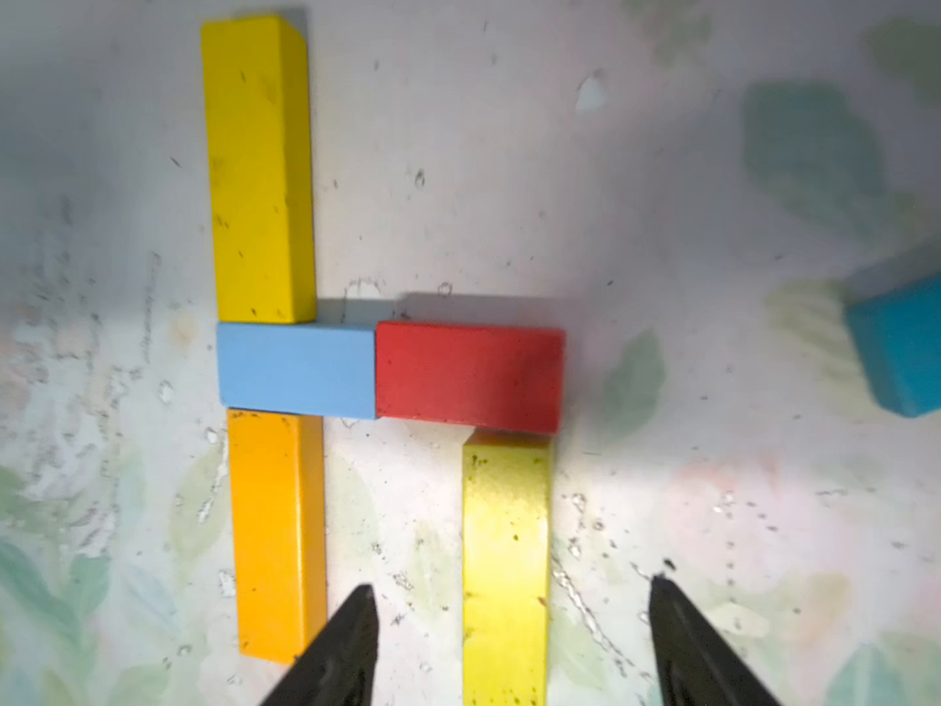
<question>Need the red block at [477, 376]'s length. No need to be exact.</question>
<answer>Approx. 6 centimeters.</answer>
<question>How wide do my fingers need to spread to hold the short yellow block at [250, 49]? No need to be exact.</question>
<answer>Approx. 3 centimeters.</answer>
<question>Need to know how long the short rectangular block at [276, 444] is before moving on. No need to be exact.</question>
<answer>Approx. 9 centimeters.</answer>
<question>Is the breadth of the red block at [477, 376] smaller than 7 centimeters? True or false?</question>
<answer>True.</answer>
